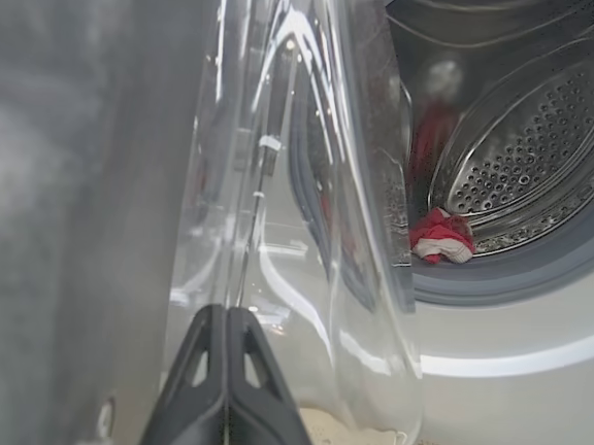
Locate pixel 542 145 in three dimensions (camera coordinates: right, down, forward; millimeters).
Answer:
(321, -99, 702)

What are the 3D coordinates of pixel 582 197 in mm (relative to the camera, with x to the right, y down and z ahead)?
(251, -21, 475)

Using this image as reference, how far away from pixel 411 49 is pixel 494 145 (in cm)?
17.5

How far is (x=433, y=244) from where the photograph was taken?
21.16 inches

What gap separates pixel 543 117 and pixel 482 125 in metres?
0.075

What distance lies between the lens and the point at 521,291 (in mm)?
478

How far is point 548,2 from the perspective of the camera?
60.8 centimetres

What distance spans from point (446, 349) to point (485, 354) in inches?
1.43

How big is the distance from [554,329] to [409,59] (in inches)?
15.73

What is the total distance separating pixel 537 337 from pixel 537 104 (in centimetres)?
33.5

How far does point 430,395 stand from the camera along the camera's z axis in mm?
524

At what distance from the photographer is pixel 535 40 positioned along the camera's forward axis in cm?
65.5

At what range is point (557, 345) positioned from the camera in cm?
49.6

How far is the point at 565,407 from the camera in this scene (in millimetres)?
505

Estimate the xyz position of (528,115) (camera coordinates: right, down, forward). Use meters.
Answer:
(0.301, -0.138, 0.699)

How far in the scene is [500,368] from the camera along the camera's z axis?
1.659ft

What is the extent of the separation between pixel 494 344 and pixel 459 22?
407mm

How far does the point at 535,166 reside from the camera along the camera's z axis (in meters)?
0.718
